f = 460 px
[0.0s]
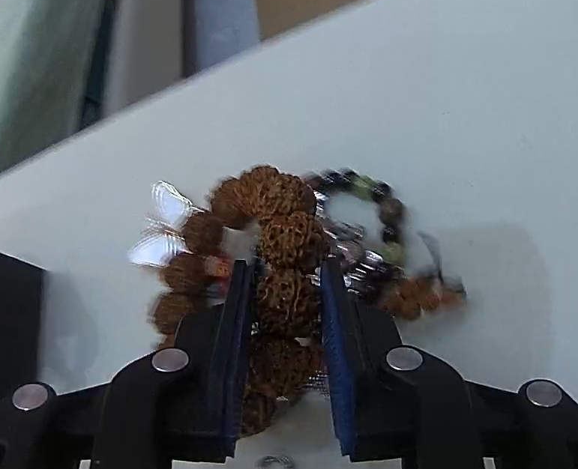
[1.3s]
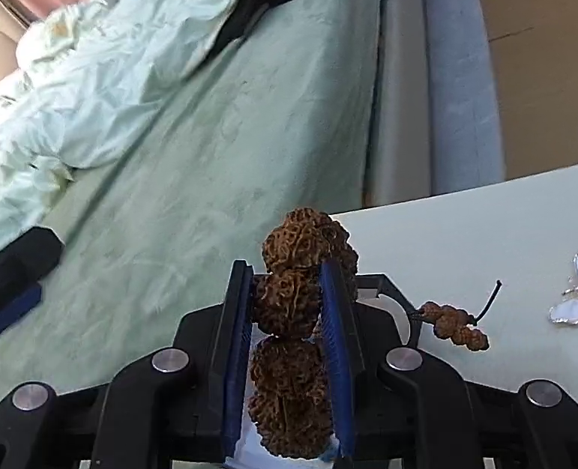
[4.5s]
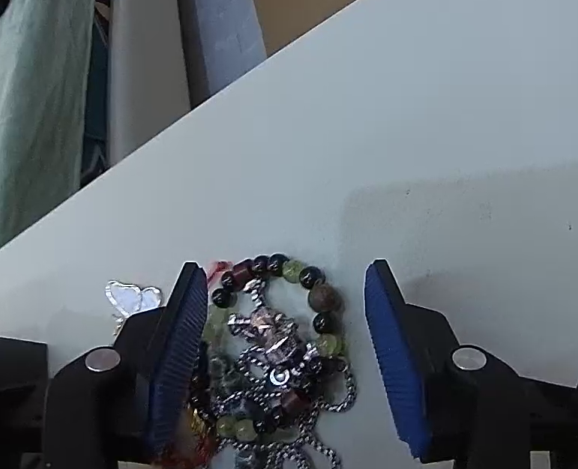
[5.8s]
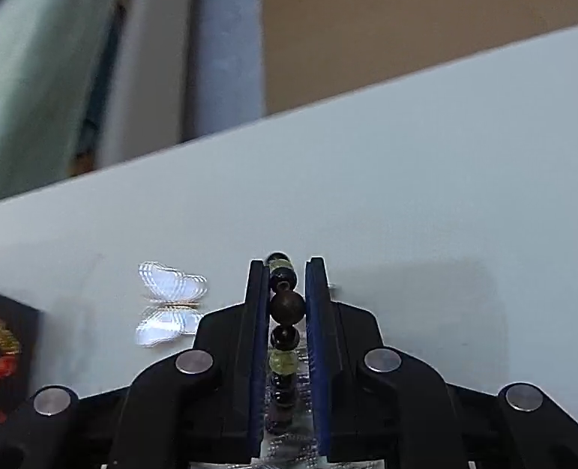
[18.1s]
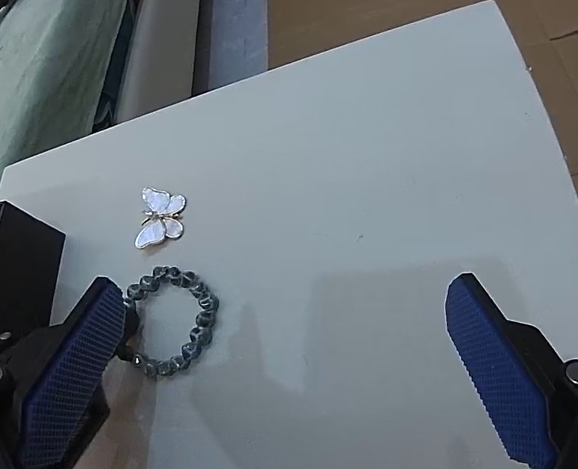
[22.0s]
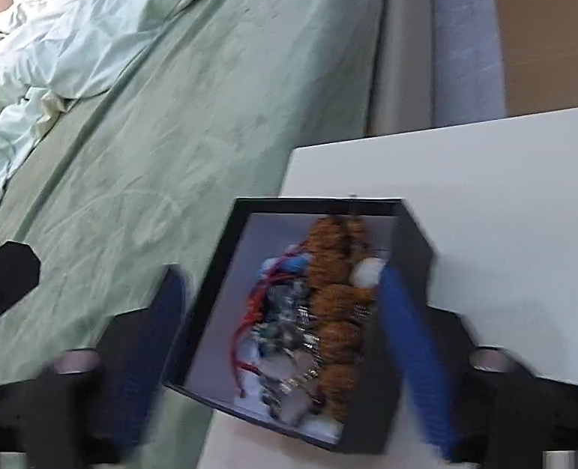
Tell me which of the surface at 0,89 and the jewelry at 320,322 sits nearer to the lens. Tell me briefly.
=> Should be the jewelry at 320,322.
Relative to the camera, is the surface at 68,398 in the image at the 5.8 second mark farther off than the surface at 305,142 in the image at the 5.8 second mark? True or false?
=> False
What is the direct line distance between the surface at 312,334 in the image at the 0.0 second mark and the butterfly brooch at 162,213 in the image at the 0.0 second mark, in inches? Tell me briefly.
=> The distance is about 4.6 inches.
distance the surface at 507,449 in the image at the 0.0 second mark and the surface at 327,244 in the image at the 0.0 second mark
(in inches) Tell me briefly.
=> That's roughly 3.1 inches.
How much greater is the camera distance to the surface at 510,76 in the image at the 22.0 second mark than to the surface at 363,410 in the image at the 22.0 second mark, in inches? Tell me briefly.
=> Depth difference is 24.4 inches.
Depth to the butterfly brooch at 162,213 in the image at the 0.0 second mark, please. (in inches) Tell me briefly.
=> Roughly 8.4 inches.
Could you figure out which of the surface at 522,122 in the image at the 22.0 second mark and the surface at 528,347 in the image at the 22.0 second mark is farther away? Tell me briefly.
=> The surface at 522,122 in the image at the 22.0 second mark is more distant.
